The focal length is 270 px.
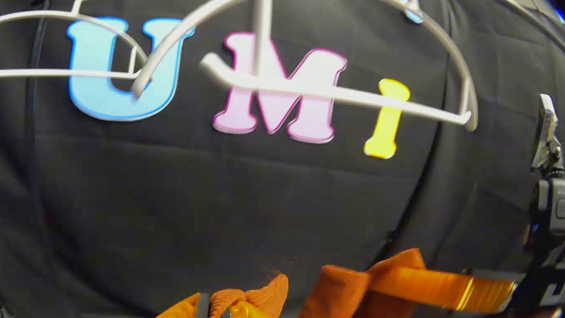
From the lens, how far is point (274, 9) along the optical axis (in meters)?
0.64

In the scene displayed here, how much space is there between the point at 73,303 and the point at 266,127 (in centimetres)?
104.0

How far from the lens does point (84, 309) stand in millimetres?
659

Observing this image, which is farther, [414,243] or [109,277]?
[414,243]

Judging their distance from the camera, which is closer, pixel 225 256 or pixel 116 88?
pixel 116 88

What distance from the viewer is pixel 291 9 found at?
25.89 inches

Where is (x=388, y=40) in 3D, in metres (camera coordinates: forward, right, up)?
(0.820, 0.416, 0.476)

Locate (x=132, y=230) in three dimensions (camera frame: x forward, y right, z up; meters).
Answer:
(0.634, -0.416, -0.232)

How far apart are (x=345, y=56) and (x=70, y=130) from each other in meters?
0.83

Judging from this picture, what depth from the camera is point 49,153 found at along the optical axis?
493 millimetres

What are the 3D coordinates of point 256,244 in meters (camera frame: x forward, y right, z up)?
(0.795, -0.073, -0.308)

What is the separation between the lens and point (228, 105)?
0.65m

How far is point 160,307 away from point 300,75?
1021mm

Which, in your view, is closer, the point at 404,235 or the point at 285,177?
the point at 285,177

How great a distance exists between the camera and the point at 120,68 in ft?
1.74

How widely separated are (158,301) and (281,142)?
0.77 meters

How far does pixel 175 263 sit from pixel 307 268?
0.49m

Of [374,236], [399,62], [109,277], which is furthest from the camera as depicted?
[374,236]

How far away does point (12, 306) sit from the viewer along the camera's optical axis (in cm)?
44.9

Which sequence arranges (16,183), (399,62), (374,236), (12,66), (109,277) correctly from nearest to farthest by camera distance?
(12,66), (16,183), (109,277), (399,62), (374,236)

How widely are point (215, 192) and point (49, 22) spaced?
0.72 metres

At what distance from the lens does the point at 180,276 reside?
736mm

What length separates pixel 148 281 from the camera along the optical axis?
704 mm
